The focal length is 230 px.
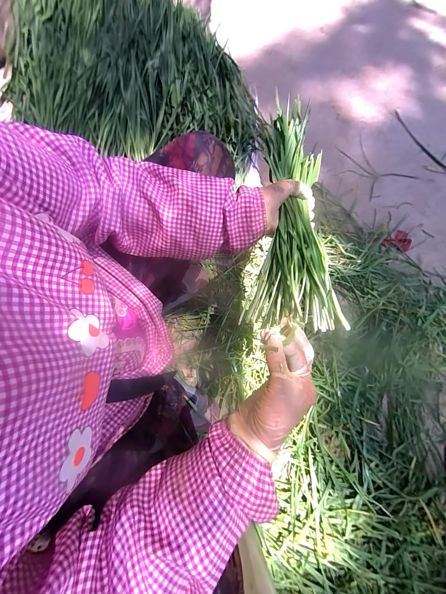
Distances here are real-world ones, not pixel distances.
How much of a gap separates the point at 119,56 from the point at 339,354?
93.6 cm

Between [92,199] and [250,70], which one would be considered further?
[250,70]

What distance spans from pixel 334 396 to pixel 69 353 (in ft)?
2.037

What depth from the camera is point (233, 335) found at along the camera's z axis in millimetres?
607

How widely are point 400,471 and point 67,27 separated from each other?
4.526 feet

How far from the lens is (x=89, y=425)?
216mm

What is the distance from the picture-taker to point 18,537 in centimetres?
15.0

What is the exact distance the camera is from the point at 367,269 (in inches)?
26.48

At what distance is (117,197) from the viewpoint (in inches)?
10.72

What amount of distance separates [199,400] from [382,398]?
486mm

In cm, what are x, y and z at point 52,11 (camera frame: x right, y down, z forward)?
(-41.7, -69.7, 55.7)

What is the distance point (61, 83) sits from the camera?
56.2 centimetres

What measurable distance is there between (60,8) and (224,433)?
97.9cm

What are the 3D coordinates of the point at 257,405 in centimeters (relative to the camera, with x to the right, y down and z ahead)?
(3.5, 11.2, 23.6)

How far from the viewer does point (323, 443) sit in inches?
22.82

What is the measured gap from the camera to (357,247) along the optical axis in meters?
0.681

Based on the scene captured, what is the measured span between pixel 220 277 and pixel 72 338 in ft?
1.668

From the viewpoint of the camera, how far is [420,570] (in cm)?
49.2

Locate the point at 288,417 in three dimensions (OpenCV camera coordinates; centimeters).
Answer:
(6.5, 12.0, 22.6)

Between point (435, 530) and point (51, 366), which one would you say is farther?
point (435, 530)

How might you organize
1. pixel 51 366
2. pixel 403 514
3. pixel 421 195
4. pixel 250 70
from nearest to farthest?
1. pixel 51 366
2. pixel 403 514
3. pixel 421 195
4. pixel 250 70

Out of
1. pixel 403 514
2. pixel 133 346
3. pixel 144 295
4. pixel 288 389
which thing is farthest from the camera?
pixel 403 514

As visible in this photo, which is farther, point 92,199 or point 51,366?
point 92,199
